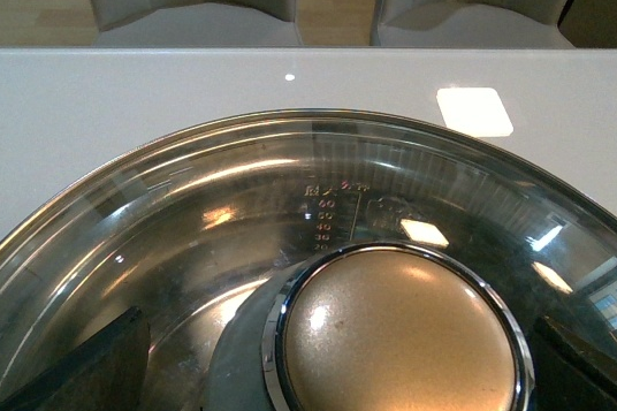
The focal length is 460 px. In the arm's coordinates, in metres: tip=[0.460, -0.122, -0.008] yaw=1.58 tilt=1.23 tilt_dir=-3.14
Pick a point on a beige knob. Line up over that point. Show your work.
Beige knob: at (401, 357)
Going straight down, the gripper lands at: (333, 328)
Error right in the picture ≈ 0.007 m
Error up in the picture ≈ -0.017 m
Picture right, in the arm's axes = (cos(yaw), sin(yaw)) = (cos(1.58), sin(1.58)) = (-0.009, 1.000)
Picture up, in the arm's axes = (-sin(yaw), cos(yaw)) = (-1.000, -0.009)
Move = error right · picture right + error up · picture up = 0.007 · (-0.009, 1.000) + (-0.017) · (-1.000, -0.009) = (0.017, 0.007) m
New position = tip + move = (0.460, -0.122) + (0.017, 0.007) = (0.477, -0.115) m
Length of the move = √(0.017² + 0.007²) = 0.018 m
Lined up already (within 0.02 m)? 0.018 < 0.02, so yes
